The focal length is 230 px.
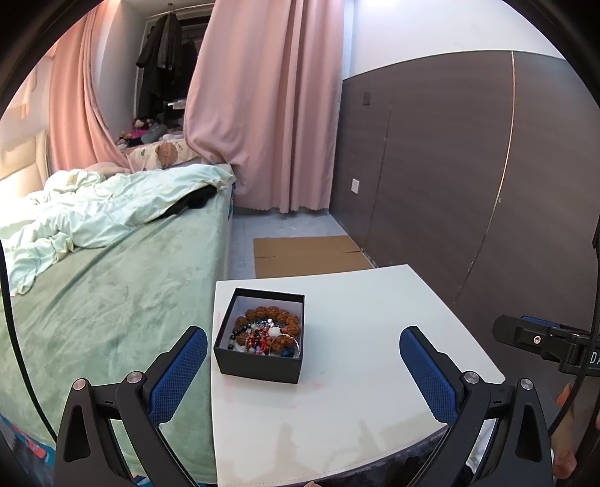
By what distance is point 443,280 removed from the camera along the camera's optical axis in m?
0.799

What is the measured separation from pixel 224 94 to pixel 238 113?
0.178 meters

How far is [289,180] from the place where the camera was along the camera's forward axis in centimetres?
165.3

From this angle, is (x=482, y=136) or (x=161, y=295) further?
(x=482, y=136)

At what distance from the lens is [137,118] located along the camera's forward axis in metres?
1.497

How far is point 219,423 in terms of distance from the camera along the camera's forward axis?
8.16 inches

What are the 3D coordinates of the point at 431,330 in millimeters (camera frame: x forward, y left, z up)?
(350, -229, -125)

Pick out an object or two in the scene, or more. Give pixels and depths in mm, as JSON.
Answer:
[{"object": "white counter", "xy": [375, 330], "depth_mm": 356}, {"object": "small black box", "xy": [259, 337], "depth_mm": 290}, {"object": "bed", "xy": [113, 300], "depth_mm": 340}]

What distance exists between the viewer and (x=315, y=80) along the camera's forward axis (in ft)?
4.237

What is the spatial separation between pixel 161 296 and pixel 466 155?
99.0 centimetres

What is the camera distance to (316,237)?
5.233 feet

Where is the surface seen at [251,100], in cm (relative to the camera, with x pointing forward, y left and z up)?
(130.9, 35.8, 112.1)

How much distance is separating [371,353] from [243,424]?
208 mm

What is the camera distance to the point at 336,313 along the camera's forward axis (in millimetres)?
387

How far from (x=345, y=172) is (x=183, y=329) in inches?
61.72

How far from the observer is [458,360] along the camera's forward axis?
291 mm

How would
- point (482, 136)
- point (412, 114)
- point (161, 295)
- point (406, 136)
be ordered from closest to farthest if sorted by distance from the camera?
1. point (161, 295)
2. point (482, 136)
3. point (412, 114)
4. point (406, 136)

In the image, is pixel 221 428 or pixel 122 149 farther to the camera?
pixel 122 149
